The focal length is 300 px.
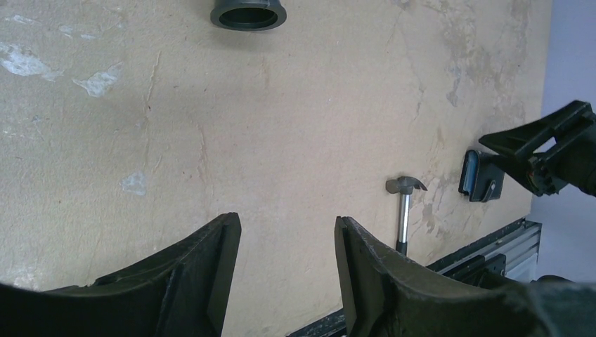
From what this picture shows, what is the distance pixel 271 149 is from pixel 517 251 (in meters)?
0.648

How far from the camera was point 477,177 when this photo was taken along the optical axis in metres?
0.474

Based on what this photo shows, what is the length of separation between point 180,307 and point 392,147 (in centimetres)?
33.2

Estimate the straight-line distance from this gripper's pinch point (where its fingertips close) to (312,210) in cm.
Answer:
16.3

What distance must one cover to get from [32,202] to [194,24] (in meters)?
0.158

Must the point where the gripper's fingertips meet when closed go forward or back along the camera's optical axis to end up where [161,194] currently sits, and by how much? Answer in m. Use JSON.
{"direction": "forward", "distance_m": 0.076}

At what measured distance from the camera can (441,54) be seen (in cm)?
40.3

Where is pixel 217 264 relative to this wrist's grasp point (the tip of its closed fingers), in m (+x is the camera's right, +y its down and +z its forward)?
(-0.022, 0.009, -0.041)

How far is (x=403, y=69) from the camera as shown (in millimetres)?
362

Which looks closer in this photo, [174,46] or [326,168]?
[174,46]

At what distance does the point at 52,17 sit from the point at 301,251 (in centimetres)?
26.3

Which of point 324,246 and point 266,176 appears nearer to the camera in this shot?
point 266,176

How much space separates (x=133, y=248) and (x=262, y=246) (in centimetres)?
10.8

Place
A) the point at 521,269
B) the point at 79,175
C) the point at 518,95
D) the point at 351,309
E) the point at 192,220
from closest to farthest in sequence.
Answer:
the point at 351,309 < the point at 79,175 < the point at 192,220 < the point at 518,95 < the point at 521,269

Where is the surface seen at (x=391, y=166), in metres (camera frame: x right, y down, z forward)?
(0.109, -0.005, 0.373)

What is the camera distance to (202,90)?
0.231 m

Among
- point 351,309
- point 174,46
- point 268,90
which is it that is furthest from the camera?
point 268,90

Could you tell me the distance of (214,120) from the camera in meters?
0.240

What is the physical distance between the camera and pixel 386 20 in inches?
13.23

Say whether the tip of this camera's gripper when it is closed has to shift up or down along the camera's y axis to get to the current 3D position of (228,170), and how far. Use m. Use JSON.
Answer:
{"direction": "up", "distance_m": 0.024}

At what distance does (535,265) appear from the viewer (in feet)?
2.354

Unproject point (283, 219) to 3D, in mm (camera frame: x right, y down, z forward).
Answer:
(-18, 46, 291)

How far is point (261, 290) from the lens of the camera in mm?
287

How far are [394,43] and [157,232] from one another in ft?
1.034

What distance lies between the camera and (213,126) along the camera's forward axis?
0.240 meters

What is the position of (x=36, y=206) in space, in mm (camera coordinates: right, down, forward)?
(-164, 22, 183)

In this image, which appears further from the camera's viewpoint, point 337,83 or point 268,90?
point 337,83
